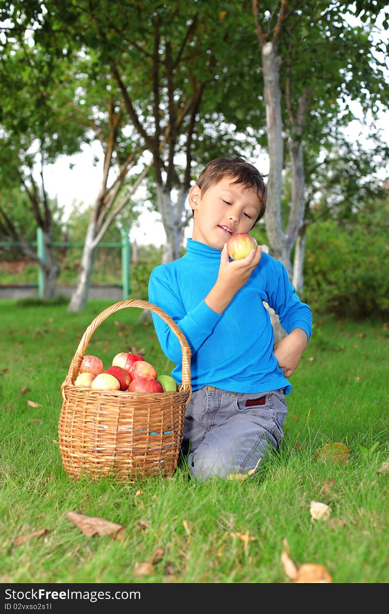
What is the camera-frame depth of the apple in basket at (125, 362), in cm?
296.6
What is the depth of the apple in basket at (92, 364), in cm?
296.3
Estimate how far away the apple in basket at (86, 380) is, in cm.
274.2
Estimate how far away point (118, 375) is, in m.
2.74
